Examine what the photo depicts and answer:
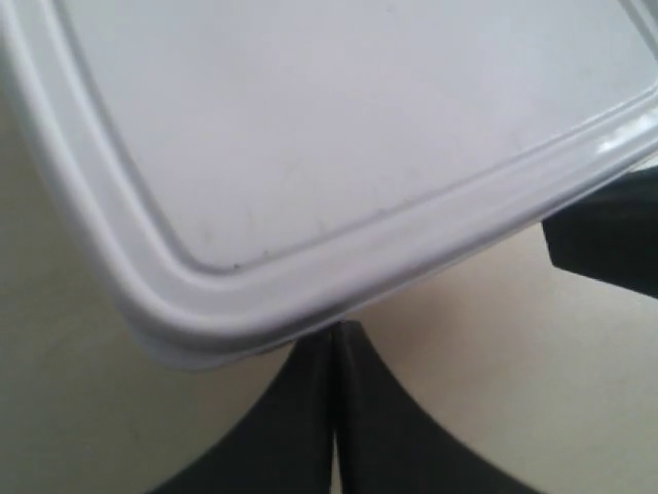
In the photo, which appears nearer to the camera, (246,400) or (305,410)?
(305,410)

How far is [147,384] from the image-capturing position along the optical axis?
0.15 m

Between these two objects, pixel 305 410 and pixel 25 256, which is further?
pixel 25 256

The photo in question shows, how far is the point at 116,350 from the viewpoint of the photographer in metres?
0.15

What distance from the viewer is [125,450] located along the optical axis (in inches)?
5.54

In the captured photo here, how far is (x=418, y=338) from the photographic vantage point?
0.17 metres

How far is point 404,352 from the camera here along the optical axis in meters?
0.17

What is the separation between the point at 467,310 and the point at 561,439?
5.2 cm

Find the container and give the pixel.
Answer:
(339, 135)

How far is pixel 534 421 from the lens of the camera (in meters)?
0.17

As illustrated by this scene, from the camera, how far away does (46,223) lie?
15.4cm

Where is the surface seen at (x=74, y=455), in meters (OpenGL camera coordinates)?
(-0.068, -0.062, -0.138)

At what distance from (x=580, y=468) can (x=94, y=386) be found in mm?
157

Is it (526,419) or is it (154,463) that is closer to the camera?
(154,463)

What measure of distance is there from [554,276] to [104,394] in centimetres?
15.8

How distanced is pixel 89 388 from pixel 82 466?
0.066 ft

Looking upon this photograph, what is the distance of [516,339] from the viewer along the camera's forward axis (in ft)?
0.59

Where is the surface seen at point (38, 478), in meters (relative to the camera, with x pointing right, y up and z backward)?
(-0.076, -0.067, -0.134)
